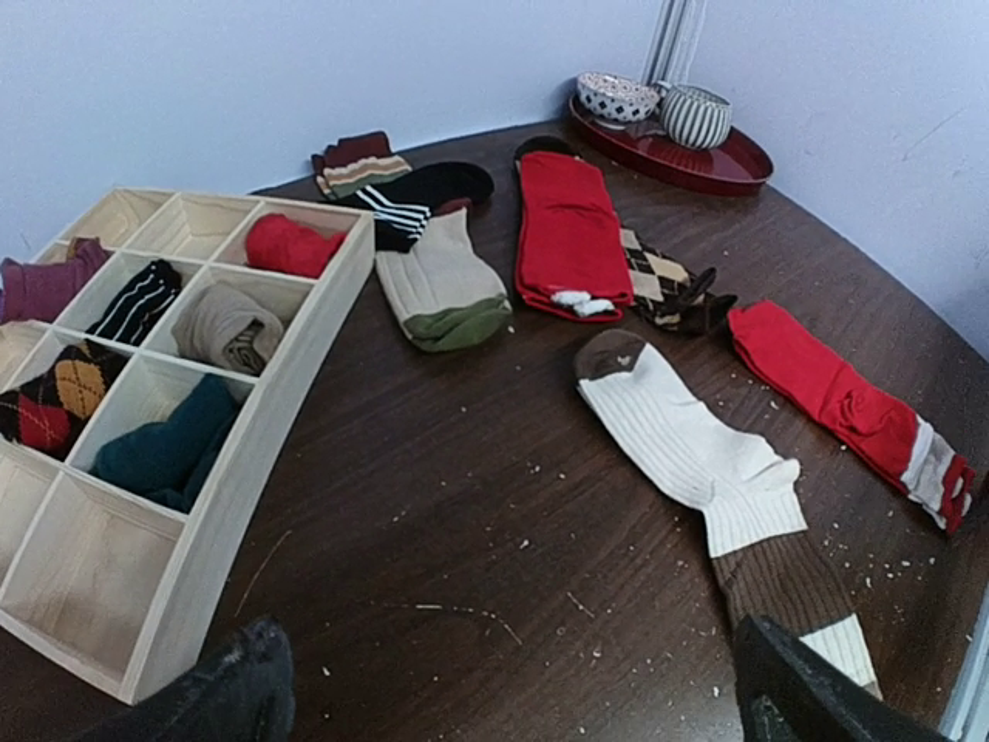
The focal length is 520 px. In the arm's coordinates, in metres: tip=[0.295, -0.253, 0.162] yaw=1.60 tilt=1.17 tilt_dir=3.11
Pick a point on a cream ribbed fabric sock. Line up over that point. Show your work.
Cream ribbed fabric sock: pixel (448, 300)
Where the gripper would land: (470, 718)
Error right in the picture: about -0.031 m
Error up in the picture: about 0.253 m
Picture right, in the arm's axes = (cos(yaw), sin(yaw)) = (cos(1.60), sin(1.60)) = (-0.029, 1.000)
Picture up, in the arm's axes = (-sin(yaw), cos(yaw)) = (-1.000, -0.029)
Move = error right * picture right + error up * picture up = -0.031 * (-0.029, 1.000) + 0.253 * (-1.000, -0.029) = (-0.252, -0.038) m
Target = tip + move = (0.295, -0.253) + (-0.252, -0.038) = (0.043, -0.291) m
Distance to move = sqrt((-0.252)^2 + (-0.038)^2) = 0.255 m
Already lined up (within 0.02 m)? 0.255 >= 0.02, so no
